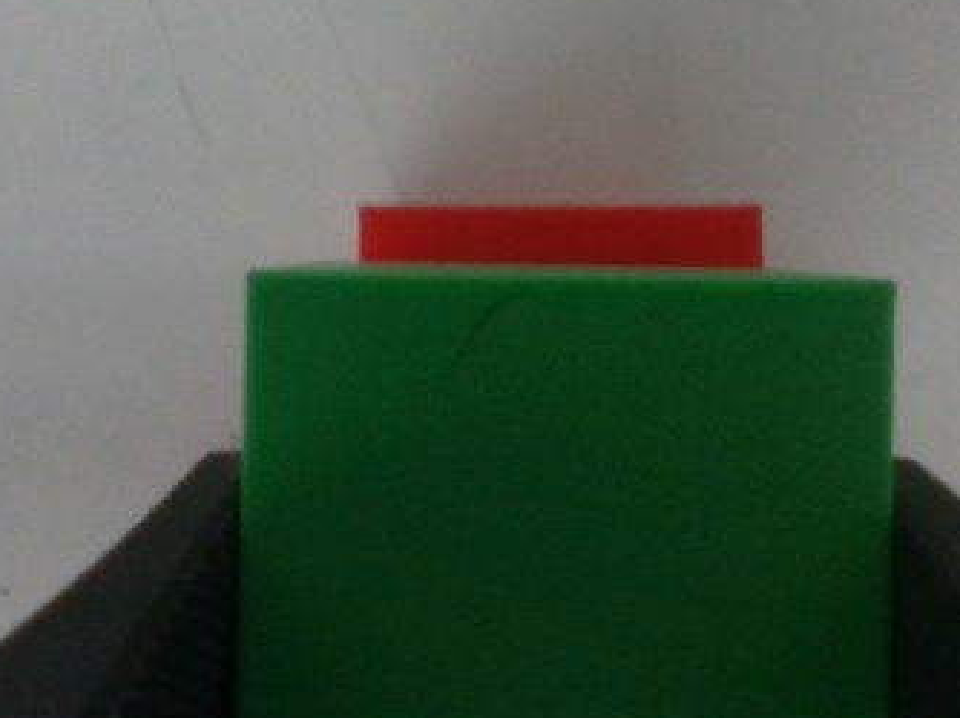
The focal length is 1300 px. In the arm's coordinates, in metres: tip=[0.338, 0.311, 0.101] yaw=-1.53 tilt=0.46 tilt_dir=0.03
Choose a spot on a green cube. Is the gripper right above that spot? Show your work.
Green cube: pixel (567, 495)
Where the gripper would land: (547, 564)
Error right in the image ≈ 0.000 m
Error up in the image ≈ 0.007 m
Image right, in the arm's axes = (cos(yaw), sin(yaw)) = (cos(-1.53), sin(-1.53)) = (0.041, -0.999)
Image up, in the arm's axes = (-sin(yaw), cos(yaw)) = (0.999, 0.041)
Move = error right × image right + error up × image up = 0.000 × (0.041, -0.999) + 0.007 × (0.999, 0.041) = (0.007, 0.000) m
Target = tip + move = (0.338, 0.311) + (0.007, 0.000) = (0.345, 0.311) m
Distance to move = √(0.007² + 0.000²) = 0.007 m
Lined up (within 0.02 m)? 0.007 < 0.02, so yes
